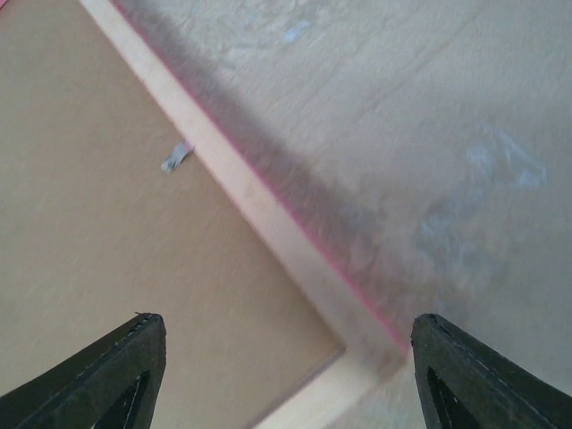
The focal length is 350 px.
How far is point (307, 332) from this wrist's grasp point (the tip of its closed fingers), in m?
0.050

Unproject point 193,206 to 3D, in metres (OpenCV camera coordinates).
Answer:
(-0.045, -0.003, 0.169)

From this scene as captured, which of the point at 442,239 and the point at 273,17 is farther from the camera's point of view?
the point at 273,17

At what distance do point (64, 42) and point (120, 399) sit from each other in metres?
0.238

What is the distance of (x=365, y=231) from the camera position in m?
0.143

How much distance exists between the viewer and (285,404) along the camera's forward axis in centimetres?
13.9

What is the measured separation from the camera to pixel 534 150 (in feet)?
0.427

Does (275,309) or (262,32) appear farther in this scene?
(262,32)

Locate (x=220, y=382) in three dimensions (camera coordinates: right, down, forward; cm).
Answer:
(-2.8, 7.3, 15.0)

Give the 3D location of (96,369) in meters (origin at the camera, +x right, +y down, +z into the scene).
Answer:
(-0.035, 0.029, 0.064)

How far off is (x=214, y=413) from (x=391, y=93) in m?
0.157

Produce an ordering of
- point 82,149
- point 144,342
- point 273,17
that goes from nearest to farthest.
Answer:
point 144,342 < point 273,17 < point 82,149

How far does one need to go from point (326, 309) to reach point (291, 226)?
1.44 inches

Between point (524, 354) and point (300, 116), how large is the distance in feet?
0.417

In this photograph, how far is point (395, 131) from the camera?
14.8cm

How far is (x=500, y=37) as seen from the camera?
142 millimetres

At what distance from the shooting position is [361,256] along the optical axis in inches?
5.59

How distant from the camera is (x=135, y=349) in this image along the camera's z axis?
78mm

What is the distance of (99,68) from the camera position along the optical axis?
8.28 inches

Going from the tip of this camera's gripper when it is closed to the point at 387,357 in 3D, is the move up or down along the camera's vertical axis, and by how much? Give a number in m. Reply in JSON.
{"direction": "down", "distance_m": 0.021}

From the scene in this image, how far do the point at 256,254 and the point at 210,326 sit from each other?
39 mm

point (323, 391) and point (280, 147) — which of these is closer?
point (323, 391)

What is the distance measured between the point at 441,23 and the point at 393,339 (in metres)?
0.134

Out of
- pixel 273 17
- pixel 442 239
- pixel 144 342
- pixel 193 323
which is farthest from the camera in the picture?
pixel 273 17

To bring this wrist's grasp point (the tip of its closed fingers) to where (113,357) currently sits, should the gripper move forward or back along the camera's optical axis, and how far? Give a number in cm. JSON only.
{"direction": "back", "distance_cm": 2.6}

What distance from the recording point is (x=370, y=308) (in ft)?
0.447

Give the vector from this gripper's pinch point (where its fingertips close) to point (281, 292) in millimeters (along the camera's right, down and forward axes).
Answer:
(-3, 1, 54)
